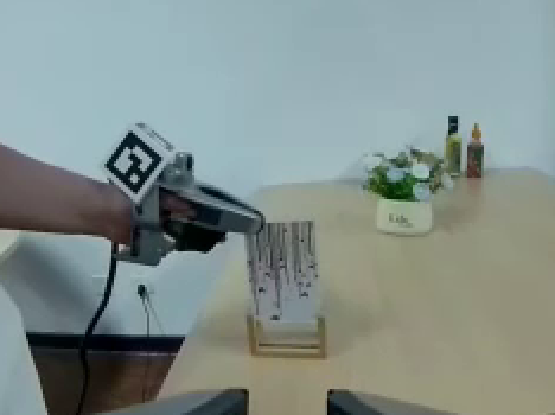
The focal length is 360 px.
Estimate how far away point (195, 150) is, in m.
1.215
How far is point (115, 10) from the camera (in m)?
1.051
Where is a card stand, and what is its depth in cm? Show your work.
Position in the image: (288, 349)
Opposite edges: (249, 336), (325, 338)
Span in pixels = √((325 - 249)² + (338 - 336)²) = 76 px
True span ≈ 9.9 cm
Distance = focal length × true span / span in pixels = 360 × 9.9 / 76 = 46.9 cm
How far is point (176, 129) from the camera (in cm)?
119.1
